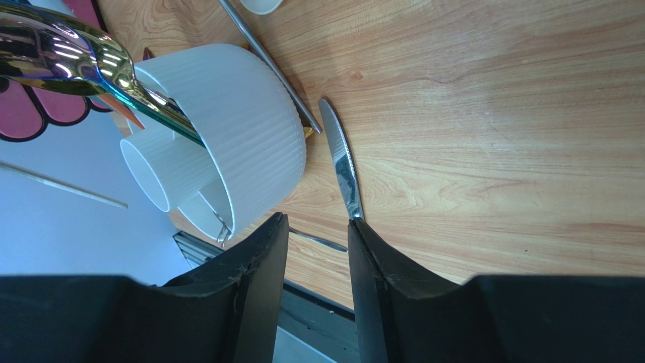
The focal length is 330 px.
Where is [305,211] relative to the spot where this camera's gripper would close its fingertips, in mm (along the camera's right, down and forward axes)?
(-14, 16, 199)

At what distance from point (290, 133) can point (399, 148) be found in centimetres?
8.1

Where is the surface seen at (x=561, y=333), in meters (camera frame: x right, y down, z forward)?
(0.023, 0.014, 0.030)

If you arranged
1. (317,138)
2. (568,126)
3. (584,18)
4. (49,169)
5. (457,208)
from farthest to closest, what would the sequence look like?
(49,169) > (317,138) > (457,208) > (568,126) > (584,18)

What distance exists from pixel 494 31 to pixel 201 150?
0.682 ft

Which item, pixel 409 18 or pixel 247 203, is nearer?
pixel 409 18

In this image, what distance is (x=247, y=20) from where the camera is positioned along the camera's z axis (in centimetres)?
26.1

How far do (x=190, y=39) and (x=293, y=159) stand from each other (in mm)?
190

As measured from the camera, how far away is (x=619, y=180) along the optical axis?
0.146m

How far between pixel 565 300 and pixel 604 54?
146mm

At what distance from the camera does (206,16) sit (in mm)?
295

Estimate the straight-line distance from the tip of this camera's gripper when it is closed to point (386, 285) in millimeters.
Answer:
82

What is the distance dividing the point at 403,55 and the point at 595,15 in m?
0.085

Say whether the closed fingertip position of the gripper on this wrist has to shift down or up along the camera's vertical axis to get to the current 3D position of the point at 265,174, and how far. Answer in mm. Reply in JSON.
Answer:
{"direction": "up", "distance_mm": 21}

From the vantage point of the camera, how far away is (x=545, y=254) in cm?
18.7

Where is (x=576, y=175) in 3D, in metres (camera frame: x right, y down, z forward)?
(0.126, -0.003, 0.156)

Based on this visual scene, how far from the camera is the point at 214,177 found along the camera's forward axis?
0.871 feet

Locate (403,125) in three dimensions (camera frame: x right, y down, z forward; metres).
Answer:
(0.055, -0.036, 0.210)

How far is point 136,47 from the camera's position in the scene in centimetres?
43.6

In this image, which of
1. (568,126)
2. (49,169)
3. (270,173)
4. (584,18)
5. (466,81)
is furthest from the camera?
(49,169)

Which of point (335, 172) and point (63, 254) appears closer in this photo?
point (335, 172)

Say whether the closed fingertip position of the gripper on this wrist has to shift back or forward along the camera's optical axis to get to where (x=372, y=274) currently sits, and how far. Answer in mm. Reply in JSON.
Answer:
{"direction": "back", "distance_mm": 71}

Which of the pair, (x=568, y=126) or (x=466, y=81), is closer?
(x=568, y=126)

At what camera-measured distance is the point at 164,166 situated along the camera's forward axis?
0.236m

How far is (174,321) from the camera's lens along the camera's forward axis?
43 mm

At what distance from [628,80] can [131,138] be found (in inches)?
11.13

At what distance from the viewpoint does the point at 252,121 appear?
0.222 meters
